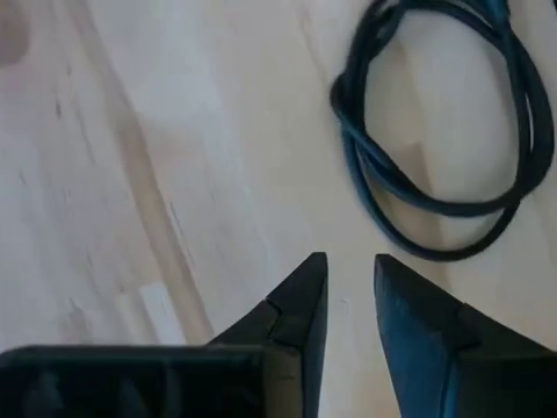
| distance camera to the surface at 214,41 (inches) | 6 |
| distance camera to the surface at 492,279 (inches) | 7 |
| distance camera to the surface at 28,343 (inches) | 6 |
